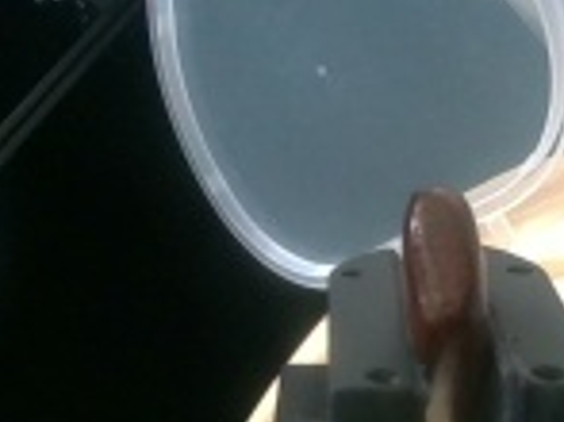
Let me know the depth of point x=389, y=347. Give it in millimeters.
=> 87 mm.
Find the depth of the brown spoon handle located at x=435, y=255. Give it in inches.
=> 3.6 in.
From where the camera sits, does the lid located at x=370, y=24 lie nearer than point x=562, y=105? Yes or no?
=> No.
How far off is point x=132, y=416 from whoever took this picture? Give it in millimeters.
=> 1296 mm.
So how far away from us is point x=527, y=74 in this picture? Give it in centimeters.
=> 19.0 cm.
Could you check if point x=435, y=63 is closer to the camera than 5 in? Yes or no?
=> No.
